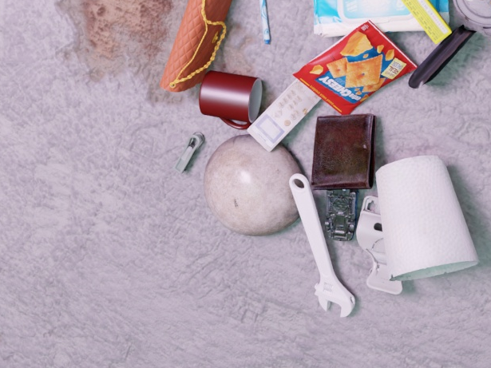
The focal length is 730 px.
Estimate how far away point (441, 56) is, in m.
1.053
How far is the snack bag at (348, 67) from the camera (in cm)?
110.5
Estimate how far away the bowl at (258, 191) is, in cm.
119.0
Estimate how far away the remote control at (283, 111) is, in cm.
116.0
